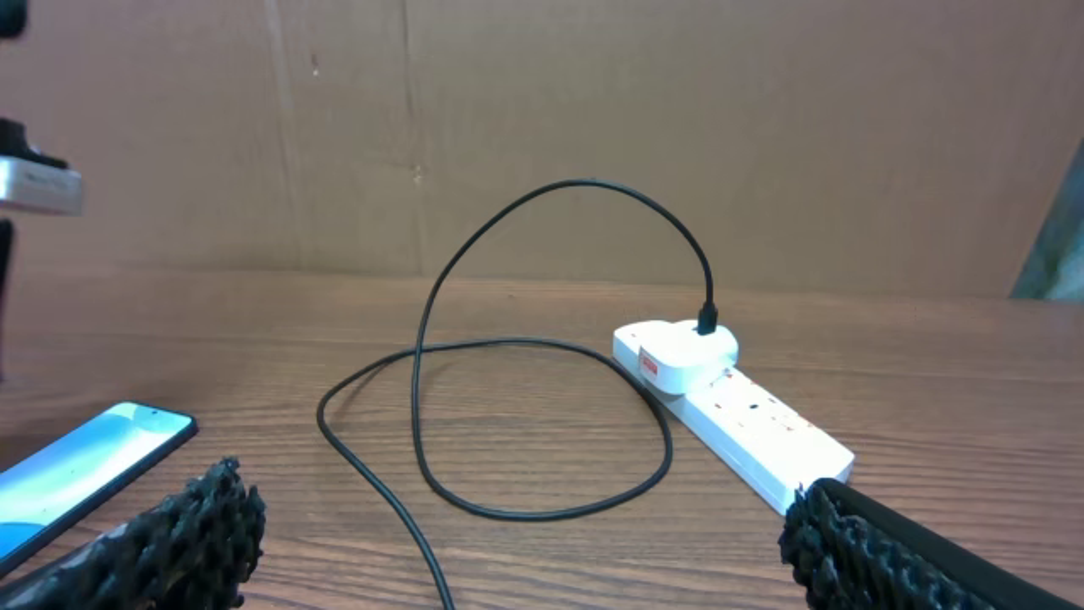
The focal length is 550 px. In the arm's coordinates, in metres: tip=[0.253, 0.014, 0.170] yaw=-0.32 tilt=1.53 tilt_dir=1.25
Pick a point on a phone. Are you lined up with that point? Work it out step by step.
Phone: pixel (70, 476)
Where the gripper would land if lowered straight down: below the picture
Offset right in the picture ≈ -0.289 m
Offset up in the picture ≈ 0.182 m
Picture right, in the arm's axes = (cos(yaw), sin(yaw)) = (cos(-0.32), sin(-0.32)) = (0.949, -0.315)
Picture up, in the arm's axes = (-sin(yaw), cos(yaw)) = (0.315, 0.949)
Move = offset right × picture right + offset up × picture up = -0.289 × (0.949, -0.315) + 0.182 × (0.315, 0.949) = (-0.217, 0.264) m
Goal = tip + move = (0.253, 0.014) + (-0.217, 0.264) = (0.036, 0.278) m
Distance to move = √((-0.217)² + 0.264²) = 0.342 m
Lined up (within 0.02 m)? 0.342 ≥ 0.02, so no
